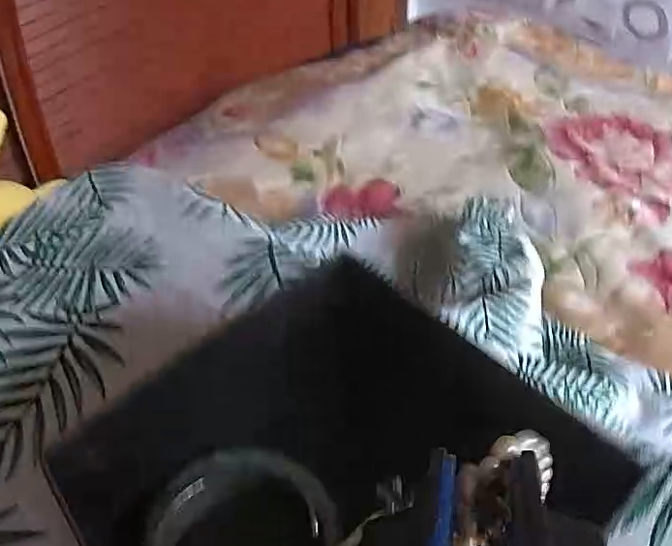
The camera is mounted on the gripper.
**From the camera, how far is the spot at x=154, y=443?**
approx. 18.7 centimetres

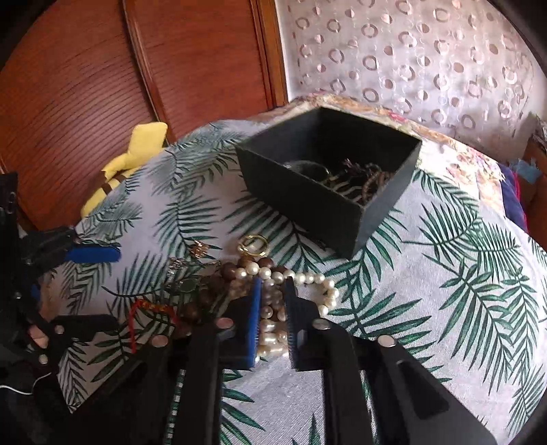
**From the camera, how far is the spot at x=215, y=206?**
approx. 21.3 centimetres

